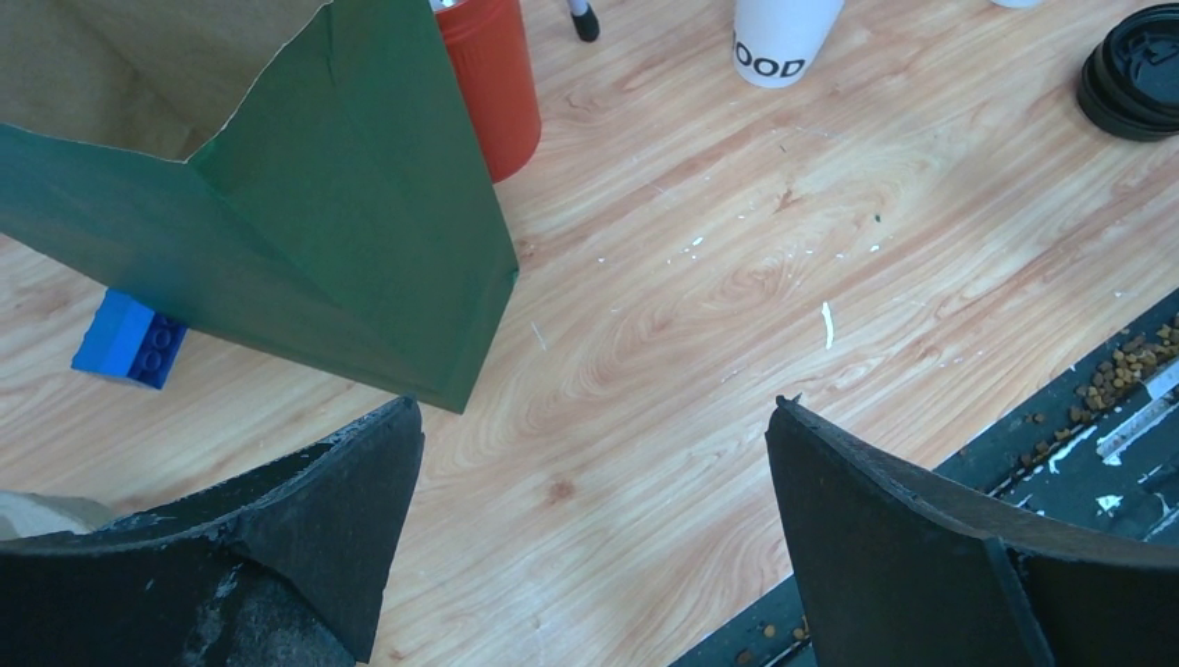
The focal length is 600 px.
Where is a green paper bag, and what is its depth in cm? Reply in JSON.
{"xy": [244, 170], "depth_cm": 15.4}
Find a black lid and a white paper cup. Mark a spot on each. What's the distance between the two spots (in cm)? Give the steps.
Black lid: at (1128, 93), depth ~ 42.6 cm
White paper cup: at (783, 49), depth ~ 44.7 cm
Difference across the image ~ 24.4 cm
Depth difference = 44.7 - 42.6 = 2.1 cm
Straight-line distance = sqrt(difference across the image**2 + depth difference**2) = sqrt(24.4**2 + 2.1**2) = 24.5 cm
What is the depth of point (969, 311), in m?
0.407
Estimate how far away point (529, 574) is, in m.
0.356
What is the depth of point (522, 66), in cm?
39.2
